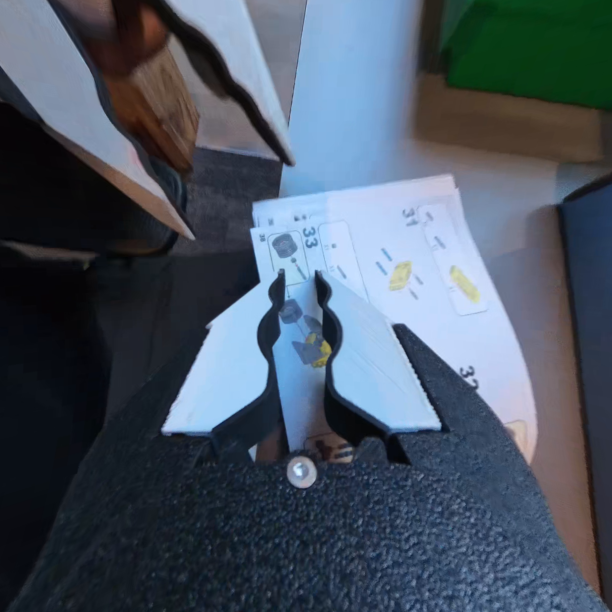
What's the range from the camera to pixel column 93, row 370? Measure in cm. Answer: I'd say 23 cm.
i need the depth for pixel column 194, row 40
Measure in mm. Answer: I'd say 106 mm.
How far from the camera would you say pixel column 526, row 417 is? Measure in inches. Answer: Close to 6 in.
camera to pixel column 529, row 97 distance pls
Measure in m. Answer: It's roughly 0.17 m from the lens.
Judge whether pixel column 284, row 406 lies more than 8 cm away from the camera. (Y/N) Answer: Y.
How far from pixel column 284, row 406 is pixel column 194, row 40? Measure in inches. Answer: ~7 in
